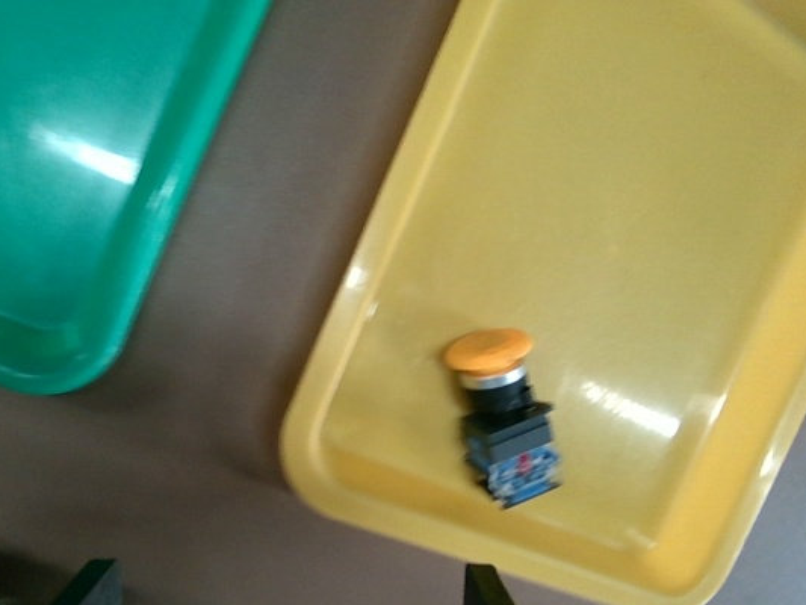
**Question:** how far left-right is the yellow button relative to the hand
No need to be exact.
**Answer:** 8 cm right

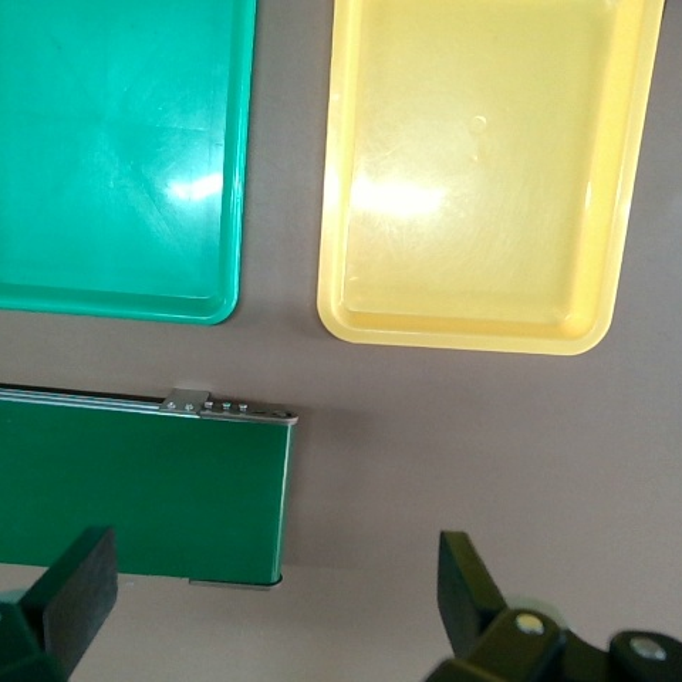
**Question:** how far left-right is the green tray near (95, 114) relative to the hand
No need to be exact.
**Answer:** 18 cm left

